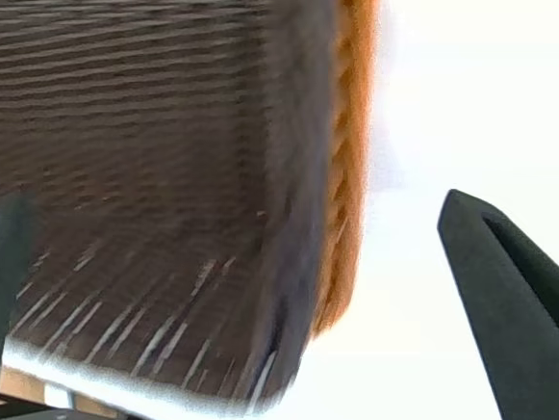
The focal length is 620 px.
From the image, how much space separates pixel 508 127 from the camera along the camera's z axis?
13.46 inches

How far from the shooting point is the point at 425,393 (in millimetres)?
392

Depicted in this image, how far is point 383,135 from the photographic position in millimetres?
360

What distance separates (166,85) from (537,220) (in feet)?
0.68

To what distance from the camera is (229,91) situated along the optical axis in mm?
324

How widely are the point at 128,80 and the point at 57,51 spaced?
0.04 meters

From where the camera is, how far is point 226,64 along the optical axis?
12.61 inches

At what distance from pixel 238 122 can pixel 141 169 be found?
0.203 ft

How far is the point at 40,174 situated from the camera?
35.7cm

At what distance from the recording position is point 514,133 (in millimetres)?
342

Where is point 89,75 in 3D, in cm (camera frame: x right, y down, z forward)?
(-10.6, -7.5, 33.6)

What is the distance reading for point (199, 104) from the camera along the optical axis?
0.33 m

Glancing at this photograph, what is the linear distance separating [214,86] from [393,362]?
20.0 centimetres

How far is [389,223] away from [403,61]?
0.09 meters

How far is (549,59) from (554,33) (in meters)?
0.01

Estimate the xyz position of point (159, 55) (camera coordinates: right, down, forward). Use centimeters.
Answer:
(-6.4, -8.1, 32.6)

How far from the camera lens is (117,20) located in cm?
32.4

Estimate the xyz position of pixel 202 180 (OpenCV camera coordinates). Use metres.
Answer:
(-0.043, -0.016, 0.339)
